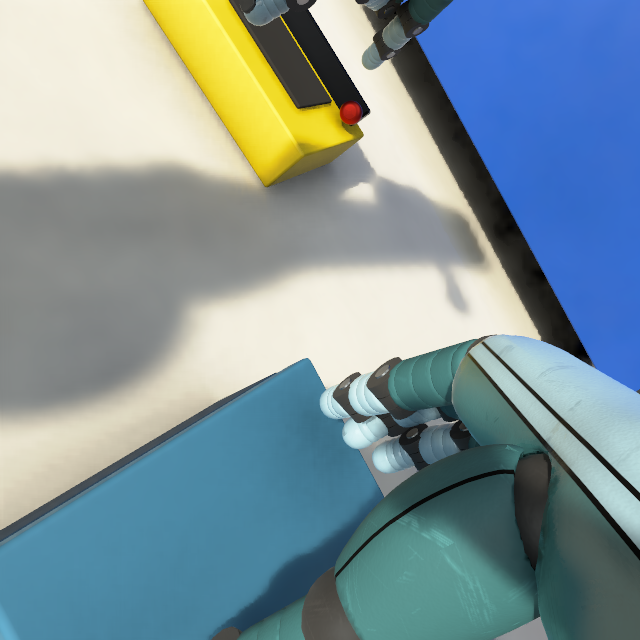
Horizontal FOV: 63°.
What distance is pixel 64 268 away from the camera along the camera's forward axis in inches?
8.60

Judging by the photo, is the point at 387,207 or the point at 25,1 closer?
the point at 25,1

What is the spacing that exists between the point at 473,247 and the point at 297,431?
457mm

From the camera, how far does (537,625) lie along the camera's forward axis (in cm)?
37.5

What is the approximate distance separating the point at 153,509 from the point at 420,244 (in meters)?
0.40

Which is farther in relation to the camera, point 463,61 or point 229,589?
point 463,61

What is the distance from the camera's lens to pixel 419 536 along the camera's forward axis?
0.250 feet

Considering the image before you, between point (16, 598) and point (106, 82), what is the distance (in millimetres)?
255

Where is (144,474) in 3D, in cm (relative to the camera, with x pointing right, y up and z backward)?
(-4.8, -4.2, -14.2)

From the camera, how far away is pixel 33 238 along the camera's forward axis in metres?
0.21

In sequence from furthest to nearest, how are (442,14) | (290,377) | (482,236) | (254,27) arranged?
(482,236), (442,14), (254,27), (290,377)

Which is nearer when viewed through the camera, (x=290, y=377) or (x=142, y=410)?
(x=290, y=377)

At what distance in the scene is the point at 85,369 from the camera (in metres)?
0.21

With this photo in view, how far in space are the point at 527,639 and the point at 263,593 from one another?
295 mm

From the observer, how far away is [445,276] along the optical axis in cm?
50.2

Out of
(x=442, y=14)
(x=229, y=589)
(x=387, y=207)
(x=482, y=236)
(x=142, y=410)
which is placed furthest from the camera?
(x=482, y=236)

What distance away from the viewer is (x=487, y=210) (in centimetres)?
68.5

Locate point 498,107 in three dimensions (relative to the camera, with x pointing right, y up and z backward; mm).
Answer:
(175, 208, -509)

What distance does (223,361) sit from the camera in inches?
10.27

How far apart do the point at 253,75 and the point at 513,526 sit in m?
0.31

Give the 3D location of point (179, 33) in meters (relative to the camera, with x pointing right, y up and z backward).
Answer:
(-0.088, 0.179, -0.325)

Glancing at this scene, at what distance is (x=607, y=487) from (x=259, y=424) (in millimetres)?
129

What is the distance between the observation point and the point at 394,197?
1.602 ft
